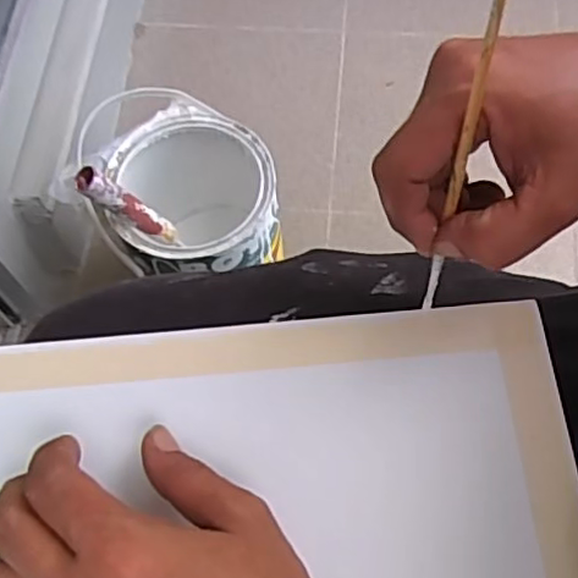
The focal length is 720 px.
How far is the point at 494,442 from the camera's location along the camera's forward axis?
1.128 ft

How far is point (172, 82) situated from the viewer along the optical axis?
3.427 feet

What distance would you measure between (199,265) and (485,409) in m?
0.381

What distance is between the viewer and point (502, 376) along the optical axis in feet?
1.148

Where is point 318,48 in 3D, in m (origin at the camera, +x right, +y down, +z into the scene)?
(0.043, -0.342, 1.050)

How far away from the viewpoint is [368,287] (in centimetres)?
39.7

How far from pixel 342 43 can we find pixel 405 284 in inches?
29.03

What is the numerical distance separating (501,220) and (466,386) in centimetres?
9.9

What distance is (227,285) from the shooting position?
41.9 centimetres

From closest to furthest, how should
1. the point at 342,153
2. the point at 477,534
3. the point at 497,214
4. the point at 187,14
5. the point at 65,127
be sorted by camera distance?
the point at 497,214 → the point at 477,534 → the point at 65,127 → the point at 342,153 → the point at 187,14

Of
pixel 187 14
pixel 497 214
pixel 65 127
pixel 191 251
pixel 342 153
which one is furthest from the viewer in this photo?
pixel 187 14

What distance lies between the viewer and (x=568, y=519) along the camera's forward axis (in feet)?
1.057

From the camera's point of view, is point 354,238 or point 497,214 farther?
point 354,238

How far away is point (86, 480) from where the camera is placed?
0.271 meters

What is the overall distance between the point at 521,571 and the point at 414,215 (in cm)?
16.8

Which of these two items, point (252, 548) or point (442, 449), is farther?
point (442, 449)

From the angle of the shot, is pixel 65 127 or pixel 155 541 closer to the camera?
pixel 155 541

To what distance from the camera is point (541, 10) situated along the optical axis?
3.441ft

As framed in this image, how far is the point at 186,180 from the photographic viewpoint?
2.836ft

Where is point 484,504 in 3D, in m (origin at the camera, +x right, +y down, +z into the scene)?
(0.093, 0.103, 0.334)

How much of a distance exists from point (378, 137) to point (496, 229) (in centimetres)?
70.1

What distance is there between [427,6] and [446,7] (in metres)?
0.028

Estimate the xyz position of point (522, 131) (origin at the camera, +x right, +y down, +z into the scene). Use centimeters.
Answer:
(9.1, -6.1, 28.1)
